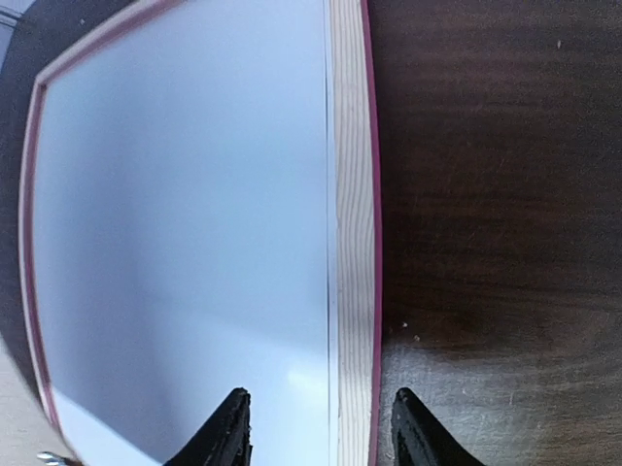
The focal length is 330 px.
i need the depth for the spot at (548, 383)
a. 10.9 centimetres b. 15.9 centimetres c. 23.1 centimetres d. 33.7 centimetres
a
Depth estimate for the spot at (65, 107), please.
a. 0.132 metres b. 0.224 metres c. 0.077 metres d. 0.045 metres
b
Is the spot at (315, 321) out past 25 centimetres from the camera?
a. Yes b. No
b
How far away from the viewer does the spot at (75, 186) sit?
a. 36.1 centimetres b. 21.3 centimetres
b
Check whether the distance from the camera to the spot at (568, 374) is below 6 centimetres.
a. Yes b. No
b
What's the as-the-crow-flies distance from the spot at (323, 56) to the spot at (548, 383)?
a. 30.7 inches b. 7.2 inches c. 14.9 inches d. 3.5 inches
b
